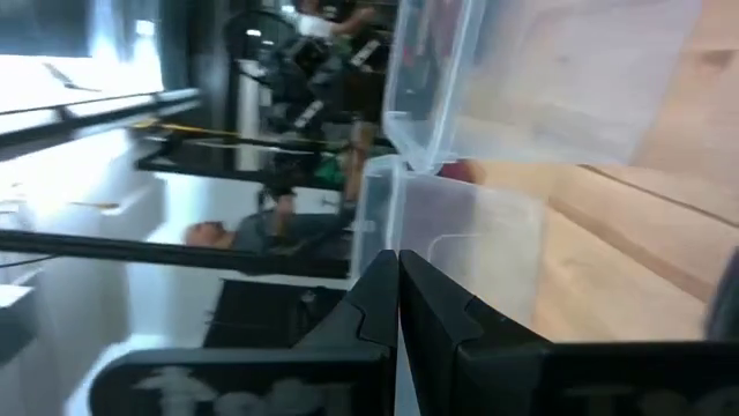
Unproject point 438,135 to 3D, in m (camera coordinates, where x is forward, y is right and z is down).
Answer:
(0.241, 0.045, -0.046)

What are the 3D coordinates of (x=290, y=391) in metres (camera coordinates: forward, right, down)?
(0.034, -0.007, 0.017)

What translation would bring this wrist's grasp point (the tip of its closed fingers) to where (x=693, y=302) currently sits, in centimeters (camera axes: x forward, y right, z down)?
(9.1, 16.4, 3.2)

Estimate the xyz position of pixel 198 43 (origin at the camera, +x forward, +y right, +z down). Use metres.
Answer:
(3.520, -1.598, -1.543)

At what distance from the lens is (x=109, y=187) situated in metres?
3.08

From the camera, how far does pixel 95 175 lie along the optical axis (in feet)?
9.88

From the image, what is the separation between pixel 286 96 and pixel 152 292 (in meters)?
3.31

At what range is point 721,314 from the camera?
0.18 metres

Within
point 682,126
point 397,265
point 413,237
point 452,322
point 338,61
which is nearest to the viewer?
point 452,322

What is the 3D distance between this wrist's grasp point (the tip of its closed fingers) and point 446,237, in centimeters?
22.4

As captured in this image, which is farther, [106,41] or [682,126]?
[106,41]

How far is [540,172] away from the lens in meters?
0.33

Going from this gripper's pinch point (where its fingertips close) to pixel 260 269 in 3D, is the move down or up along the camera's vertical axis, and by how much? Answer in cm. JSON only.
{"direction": "down", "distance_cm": 11.1}

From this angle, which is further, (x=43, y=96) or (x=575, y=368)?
(x=43, y=96)

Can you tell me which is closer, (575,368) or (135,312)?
(575,368)

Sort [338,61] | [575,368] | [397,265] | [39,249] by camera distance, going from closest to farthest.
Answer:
[575,368]
[397,265]
[338,61]
[39,249]

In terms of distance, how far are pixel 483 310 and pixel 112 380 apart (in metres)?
0.06

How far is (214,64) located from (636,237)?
3.95m

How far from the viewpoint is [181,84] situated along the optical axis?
3527 mm

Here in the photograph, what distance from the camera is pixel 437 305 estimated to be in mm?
72

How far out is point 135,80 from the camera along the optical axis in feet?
11.26

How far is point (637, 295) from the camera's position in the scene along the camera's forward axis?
0.760 feet

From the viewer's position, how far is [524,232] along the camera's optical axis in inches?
13.12

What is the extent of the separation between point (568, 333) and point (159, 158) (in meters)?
3.61

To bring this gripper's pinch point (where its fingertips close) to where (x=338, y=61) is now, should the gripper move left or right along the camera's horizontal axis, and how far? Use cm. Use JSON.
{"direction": "left", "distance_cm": 5.4}

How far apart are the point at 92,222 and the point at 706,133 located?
363.5 cm

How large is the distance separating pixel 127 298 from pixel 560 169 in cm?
377.2
